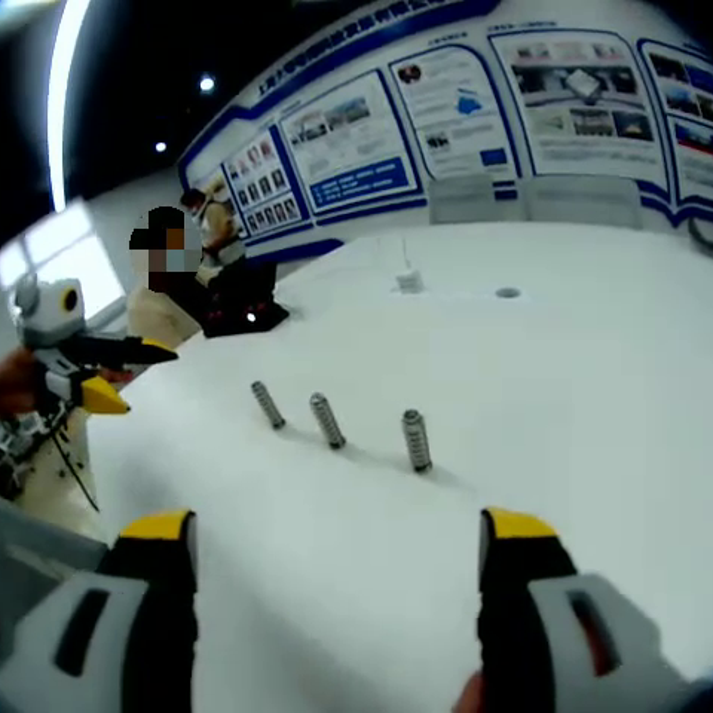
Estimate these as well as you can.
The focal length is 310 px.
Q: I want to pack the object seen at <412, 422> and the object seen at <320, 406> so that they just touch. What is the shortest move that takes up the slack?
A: Approximately 0.07 m.
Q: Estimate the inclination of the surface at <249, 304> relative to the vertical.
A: Approximately 38°.
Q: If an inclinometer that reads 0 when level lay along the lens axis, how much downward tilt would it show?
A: Approximately 29°.
